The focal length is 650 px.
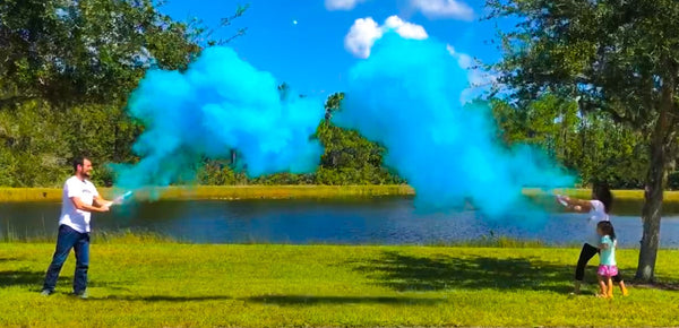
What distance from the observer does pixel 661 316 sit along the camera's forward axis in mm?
7766

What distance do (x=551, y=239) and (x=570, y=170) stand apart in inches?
404

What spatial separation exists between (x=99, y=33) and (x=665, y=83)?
8.59 m

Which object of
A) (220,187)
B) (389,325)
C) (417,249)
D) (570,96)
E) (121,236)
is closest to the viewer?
(389,325)

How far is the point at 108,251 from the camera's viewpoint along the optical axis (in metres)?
15.4

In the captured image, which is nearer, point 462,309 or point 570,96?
point 462,309

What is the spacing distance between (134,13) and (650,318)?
8.05 metres

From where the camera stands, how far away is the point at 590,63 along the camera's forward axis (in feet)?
33.7

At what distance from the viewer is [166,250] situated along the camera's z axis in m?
15.9

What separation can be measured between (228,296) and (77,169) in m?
2.66

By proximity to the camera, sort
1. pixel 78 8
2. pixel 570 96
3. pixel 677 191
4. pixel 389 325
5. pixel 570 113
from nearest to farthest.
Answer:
1. pixel 389 325
2. pixel 78 8
3. pixel 570 96
4. pixel 570 113
5. pixel 677 191

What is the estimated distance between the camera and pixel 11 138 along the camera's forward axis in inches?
657

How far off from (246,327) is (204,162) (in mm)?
4936

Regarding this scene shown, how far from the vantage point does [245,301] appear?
8516 millimetres

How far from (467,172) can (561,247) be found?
34.8ft

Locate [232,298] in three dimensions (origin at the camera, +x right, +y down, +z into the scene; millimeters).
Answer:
(-1439, 1805, 8781)

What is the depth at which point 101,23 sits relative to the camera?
360 inches

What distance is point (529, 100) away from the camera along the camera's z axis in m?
11.2

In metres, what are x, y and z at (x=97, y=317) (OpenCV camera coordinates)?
(-2.76, 1.75, 7.46)

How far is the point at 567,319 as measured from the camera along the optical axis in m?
7.55

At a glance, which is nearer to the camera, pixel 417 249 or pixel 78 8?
pixel 78 8

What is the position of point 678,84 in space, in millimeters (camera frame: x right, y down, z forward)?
(5463, -1286, 10516)

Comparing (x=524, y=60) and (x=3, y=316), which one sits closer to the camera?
(x=3, y=316)
